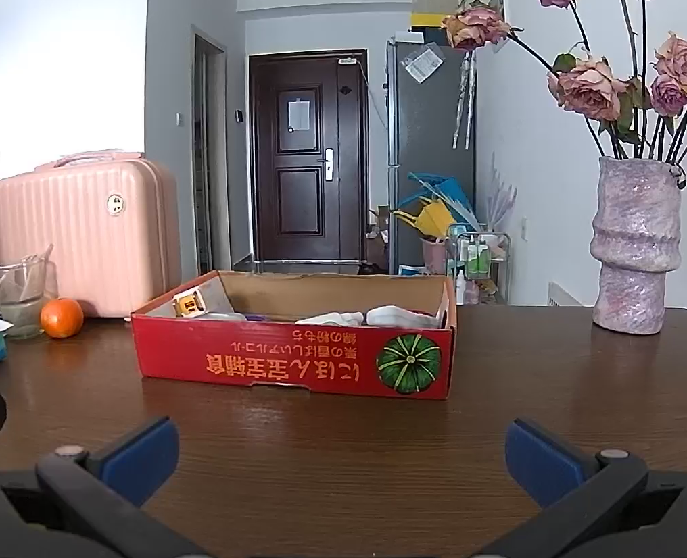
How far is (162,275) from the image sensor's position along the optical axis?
72.6 centimetres

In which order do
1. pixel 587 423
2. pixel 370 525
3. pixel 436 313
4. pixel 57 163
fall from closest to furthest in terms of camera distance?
pixel 370 525 < pixel 587 423 < pixel 436 313 < pixel 57 163

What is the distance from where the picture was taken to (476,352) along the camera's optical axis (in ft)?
1.90

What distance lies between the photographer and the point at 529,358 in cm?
55.3

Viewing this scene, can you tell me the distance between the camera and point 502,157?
2.37m

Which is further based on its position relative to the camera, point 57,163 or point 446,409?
point 57,163

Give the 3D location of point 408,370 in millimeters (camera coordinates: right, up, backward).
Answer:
(60, -83, -453)

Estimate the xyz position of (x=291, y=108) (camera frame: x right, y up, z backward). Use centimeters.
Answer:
(-51.3, 170.3, -481.0)

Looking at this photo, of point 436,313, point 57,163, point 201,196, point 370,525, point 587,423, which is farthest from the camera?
point 201,196

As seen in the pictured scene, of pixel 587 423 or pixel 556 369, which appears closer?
pixel 587 423

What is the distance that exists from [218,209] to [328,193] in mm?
1229

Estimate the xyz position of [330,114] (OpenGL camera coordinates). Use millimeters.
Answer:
(-123, 1627, -4798)

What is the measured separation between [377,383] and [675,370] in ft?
1.18

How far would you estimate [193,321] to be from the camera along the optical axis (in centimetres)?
48.0

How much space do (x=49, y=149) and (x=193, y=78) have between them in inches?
48.75

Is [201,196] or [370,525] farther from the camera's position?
[201,196]

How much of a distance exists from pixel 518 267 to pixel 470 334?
1.52 m

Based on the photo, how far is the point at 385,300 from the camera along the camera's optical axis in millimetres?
676

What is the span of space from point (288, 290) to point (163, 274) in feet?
0.65

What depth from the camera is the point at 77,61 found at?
266.9 cm

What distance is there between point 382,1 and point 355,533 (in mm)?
4841

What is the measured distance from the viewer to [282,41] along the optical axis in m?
4.63

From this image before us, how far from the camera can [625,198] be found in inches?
23.17
